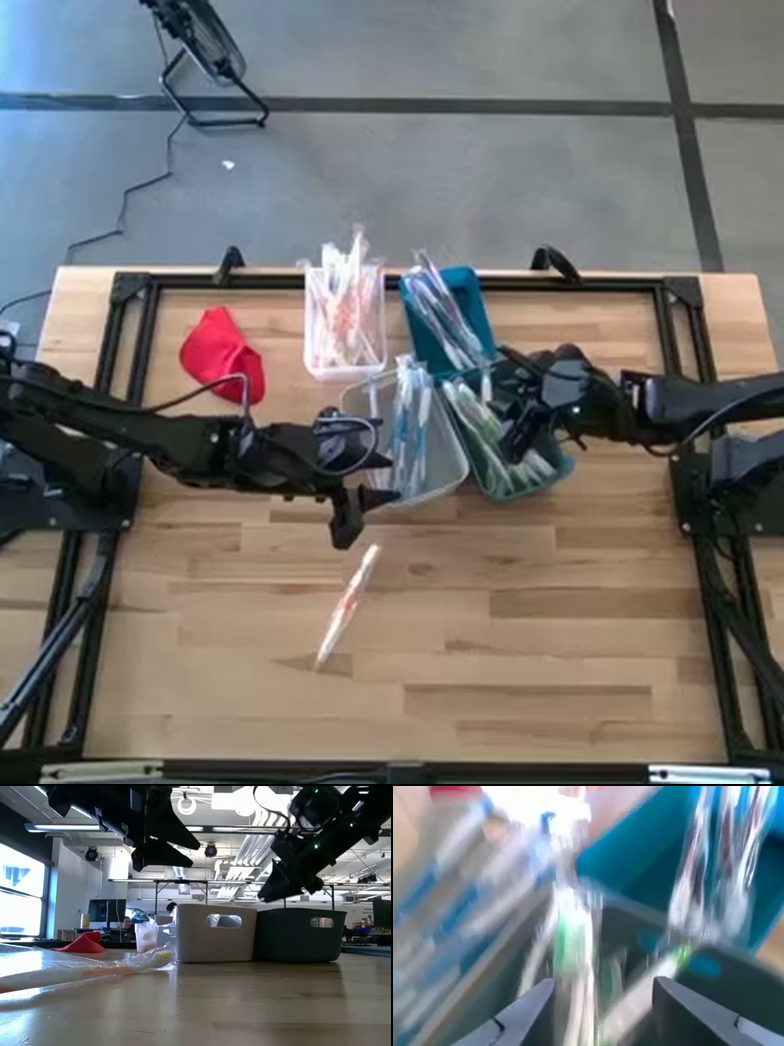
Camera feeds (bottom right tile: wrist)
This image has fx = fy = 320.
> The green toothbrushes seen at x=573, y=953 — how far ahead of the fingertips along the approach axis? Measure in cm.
4.6
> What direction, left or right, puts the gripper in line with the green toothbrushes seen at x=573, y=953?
left
